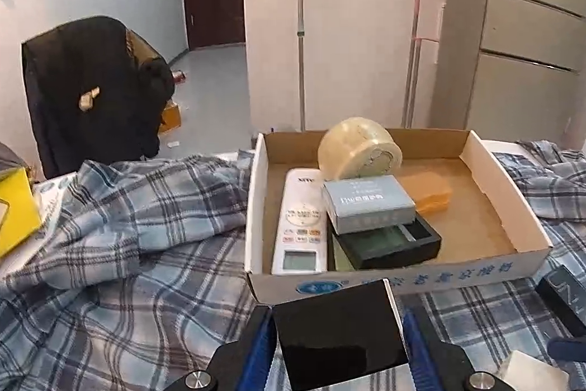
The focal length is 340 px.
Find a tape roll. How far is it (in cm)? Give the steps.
Pixel: (360, 150)
Opposite edges: (317, 152), (396, 143)
Size in pixels = √((396 − 317)² + (152 − 143)²) = 80 px
True size ≈ 7.1 cm
Depth = focal length × true size ÷ size in pixels = 340 × 7.1 ÷ 80 = 30.2 cm
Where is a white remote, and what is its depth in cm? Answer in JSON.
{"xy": [298, 229], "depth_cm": 28.0}
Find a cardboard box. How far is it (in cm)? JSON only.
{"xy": [508, 206], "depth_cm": 30.6}
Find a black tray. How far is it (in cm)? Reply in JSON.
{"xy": [391, 240], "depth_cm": 25.7}
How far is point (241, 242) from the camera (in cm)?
29.5
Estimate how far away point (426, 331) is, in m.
0.102
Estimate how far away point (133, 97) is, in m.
1.102
